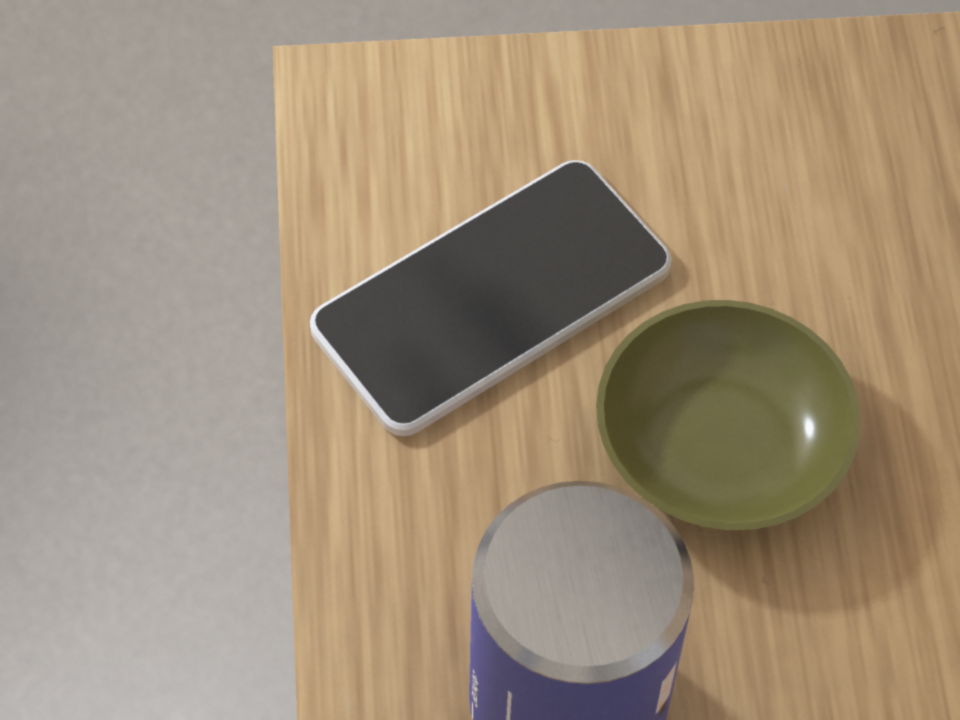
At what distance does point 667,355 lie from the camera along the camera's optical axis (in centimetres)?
91.2

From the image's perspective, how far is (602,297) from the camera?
3.050ft

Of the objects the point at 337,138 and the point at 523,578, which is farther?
the point at 337,138

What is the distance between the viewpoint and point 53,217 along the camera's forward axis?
2004 mm

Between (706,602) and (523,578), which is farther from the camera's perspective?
(706,602)

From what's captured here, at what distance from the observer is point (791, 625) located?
34.05 inches

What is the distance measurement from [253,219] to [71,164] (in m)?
0.175

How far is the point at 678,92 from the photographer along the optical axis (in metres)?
0.994

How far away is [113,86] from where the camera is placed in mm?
2079

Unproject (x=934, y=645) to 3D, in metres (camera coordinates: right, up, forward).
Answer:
(0.172, -0.108, 0.861)

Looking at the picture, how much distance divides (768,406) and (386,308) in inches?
6.27

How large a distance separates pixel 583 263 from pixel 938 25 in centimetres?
21.0

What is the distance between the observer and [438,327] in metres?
0.921

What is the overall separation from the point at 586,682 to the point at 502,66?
1.156 ft

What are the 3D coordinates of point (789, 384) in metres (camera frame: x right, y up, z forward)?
(0.124, -0.010, 0.910)

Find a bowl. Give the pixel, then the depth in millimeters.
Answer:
(728, 415), 907 millimeters

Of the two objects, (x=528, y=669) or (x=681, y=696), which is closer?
(x=528, y=669)

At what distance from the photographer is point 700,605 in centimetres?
86.9
